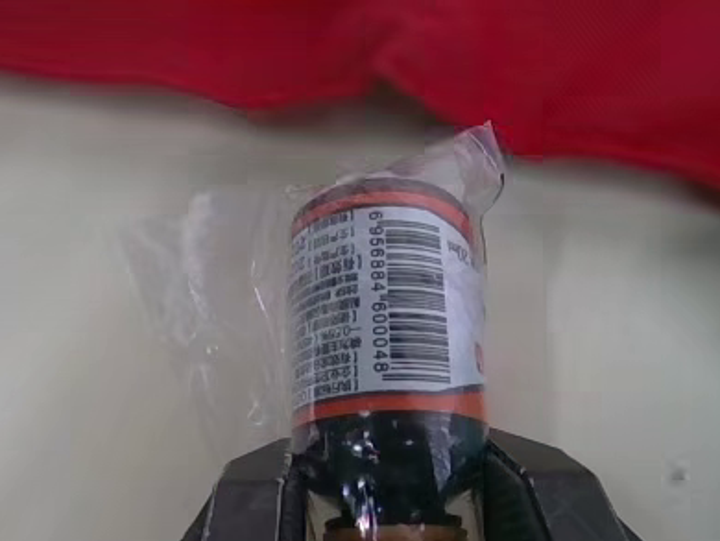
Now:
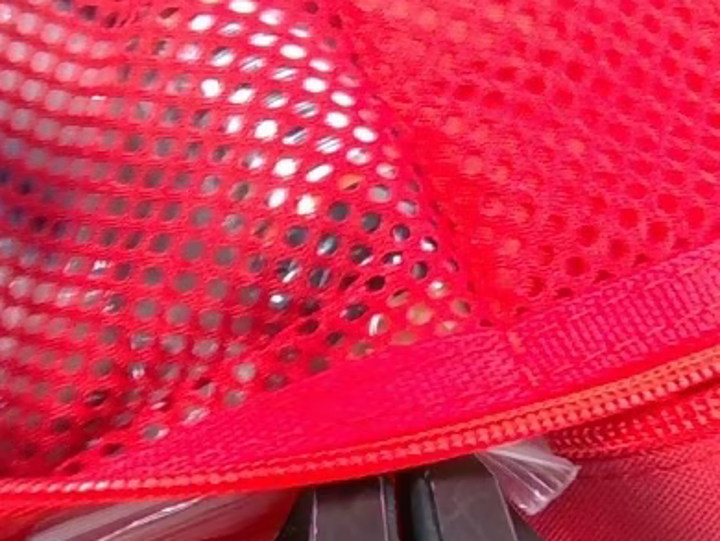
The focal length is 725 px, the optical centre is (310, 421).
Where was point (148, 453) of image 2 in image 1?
out of view
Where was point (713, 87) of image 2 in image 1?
out of view
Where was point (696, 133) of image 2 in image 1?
out of view
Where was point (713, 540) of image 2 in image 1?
out of view
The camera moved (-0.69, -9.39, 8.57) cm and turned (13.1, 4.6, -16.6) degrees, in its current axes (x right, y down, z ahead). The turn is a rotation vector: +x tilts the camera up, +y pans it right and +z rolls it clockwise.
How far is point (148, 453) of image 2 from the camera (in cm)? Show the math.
Same point in image 1: out of view, so can't triangulate
Estimated depth ~ 7.9 cm
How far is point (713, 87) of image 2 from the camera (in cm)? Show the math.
Same point in image 1: out of view, so can't triangulate
Estimated depth ~ 9.2 cm
